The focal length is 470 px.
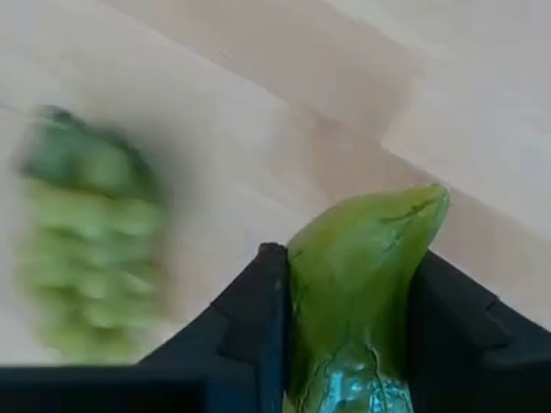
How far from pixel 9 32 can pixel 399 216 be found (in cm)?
25.1

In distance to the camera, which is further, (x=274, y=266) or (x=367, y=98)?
(x=367, y=98)

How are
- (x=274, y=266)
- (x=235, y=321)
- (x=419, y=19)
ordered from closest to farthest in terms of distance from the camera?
1. (x=235, y=321)
2. (x=274, y=266)
3. (x=419, y=19)

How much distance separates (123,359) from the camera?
0.25 metres

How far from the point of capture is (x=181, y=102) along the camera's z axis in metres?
0.24

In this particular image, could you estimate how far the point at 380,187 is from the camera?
23.1 cm

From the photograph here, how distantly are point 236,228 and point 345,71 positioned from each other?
9.8cm

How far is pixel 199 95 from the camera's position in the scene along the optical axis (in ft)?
0.78

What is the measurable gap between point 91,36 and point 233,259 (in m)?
0.14

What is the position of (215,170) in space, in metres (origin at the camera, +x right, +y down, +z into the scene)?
(-0.032, -0.019, 0.244)

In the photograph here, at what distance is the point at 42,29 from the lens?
0.24 metres

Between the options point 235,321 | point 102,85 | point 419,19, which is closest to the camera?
point 235,321

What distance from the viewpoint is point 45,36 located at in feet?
0.80

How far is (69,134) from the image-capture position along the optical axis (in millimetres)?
213

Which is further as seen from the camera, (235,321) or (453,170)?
(453,170)

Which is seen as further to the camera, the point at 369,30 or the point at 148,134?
the point at 148,134

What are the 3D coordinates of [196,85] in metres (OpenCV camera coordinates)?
(-0.040, -0.062, 0.236)

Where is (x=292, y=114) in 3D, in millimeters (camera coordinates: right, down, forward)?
(9, -46, 231)

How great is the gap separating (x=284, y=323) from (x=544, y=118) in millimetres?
190

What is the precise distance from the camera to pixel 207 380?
3.5cm

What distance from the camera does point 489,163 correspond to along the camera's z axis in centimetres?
22.0

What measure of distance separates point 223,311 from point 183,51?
0.630ft
